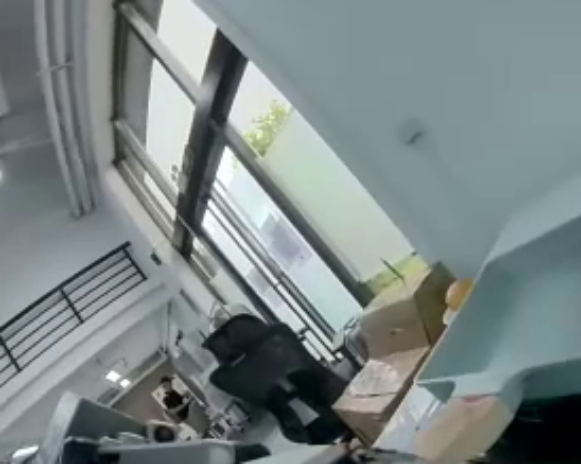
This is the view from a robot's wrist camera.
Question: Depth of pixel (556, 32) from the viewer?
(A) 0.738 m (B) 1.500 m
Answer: A

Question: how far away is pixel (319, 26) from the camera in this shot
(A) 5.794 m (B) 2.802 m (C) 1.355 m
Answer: C

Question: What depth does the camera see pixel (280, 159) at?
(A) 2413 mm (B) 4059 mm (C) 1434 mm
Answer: A

